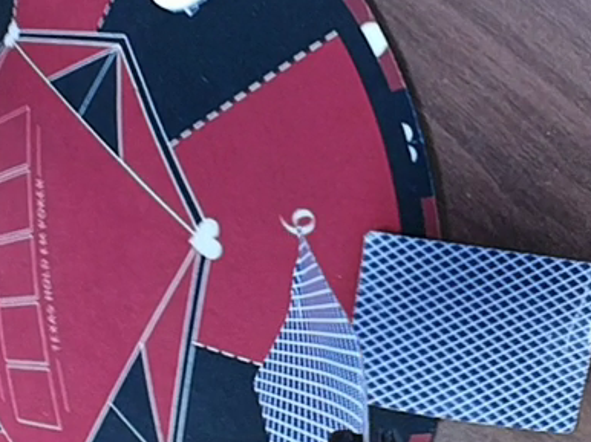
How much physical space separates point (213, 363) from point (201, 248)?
1.92 inches

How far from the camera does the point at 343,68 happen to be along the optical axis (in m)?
0.19

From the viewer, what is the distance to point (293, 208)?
199 mm

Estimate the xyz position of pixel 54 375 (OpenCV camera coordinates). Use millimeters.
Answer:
(-134, 86, 261)

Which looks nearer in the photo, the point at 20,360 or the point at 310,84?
the point at 310,84

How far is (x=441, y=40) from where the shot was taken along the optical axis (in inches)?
7.00

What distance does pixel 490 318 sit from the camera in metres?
0.17

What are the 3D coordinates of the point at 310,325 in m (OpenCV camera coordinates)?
(0.003, 0.024, 0.118)

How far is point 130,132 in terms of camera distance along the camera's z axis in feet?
0.78

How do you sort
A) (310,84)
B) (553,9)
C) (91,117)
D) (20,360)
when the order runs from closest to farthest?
(553,9)
(310,84)
(91,117)
(20,360)

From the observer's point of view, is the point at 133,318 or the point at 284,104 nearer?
the point at 284,104

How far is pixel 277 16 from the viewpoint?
0.20m

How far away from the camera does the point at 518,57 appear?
166mm

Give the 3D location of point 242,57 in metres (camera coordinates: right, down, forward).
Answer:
(-0.023, -0.068, 0.211)

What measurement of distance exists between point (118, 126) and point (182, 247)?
2.77 inches

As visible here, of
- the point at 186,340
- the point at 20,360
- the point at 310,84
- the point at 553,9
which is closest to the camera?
the point at 553,9

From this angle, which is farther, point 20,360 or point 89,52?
point 20,360

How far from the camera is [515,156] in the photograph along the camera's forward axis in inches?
6.54

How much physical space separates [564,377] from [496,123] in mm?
92

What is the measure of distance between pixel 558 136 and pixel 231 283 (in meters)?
0.14

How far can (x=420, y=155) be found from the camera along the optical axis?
0.18 metres

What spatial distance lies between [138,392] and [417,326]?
0.453 feet

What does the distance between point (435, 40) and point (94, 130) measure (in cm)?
17.1
